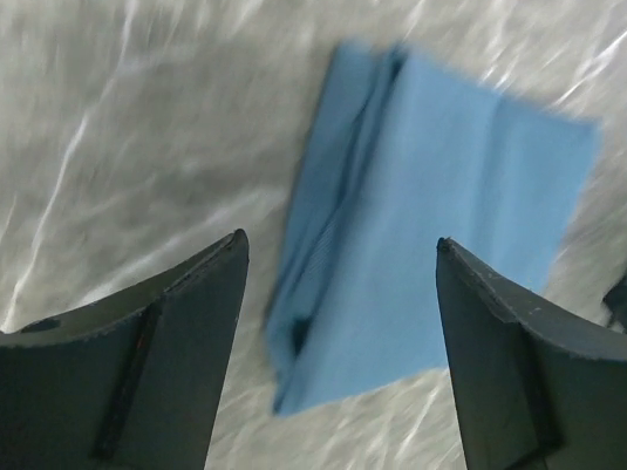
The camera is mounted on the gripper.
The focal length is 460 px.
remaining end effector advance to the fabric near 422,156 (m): 0.08
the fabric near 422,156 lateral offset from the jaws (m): 0.04 right
